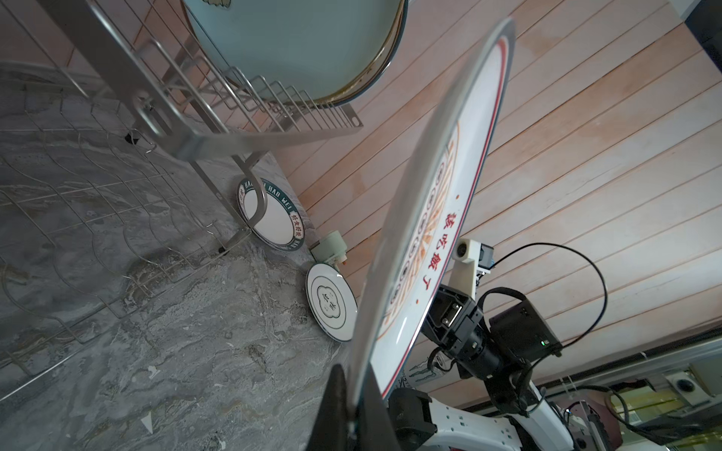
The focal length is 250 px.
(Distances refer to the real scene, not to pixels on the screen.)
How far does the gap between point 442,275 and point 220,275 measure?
0.393m

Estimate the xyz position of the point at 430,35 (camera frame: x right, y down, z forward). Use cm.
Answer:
(20.5, -49.7, 68.1)

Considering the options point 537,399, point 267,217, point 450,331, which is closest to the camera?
point 450,331

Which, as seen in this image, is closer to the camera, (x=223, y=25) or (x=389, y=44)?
(x=223, y=25)

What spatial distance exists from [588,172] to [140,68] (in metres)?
0.831

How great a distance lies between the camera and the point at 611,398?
23.90 inches

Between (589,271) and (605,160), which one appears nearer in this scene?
(605,160)

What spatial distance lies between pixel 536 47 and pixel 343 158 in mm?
549

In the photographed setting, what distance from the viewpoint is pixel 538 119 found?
2.064ft

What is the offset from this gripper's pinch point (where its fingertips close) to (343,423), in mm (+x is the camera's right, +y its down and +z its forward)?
(-2, -4, -28)

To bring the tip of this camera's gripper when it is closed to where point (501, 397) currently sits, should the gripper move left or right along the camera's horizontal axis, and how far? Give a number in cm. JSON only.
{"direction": "right", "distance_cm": 20.8}

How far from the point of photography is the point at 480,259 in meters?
0.346

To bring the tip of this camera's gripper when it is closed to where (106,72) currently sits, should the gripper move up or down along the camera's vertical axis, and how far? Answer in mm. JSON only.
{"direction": "up", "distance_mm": 91}

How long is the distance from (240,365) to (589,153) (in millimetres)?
852

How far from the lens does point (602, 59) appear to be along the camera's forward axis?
572mm

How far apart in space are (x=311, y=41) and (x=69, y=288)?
35.6 centimetres

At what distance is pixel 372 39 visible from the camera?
219 mm

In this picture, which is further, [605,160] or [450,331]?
[605,160]

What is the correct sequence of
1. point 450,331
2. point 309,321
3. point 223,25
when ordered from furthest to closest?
point 309,321 → point 450,331 → point 223,25

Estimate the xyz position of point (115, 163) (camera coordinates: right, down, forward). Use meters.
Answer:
(-0.368, -0.100, 0.390)

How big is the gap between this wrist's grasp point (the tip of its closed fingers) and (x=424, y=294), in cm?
8.3

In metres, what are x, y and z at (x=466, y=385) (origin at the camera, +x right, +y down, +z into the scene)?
(0.342, 0.432, 0.765)

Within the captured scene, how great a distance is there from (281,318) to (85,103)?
0.461 meters

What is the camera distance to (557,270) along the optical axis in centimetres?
65.9

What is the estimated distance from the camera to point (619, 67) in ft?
1.853

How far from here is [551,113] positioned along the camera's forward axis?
24.35 inches

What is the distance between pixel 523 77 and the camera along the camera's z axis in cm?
62.6
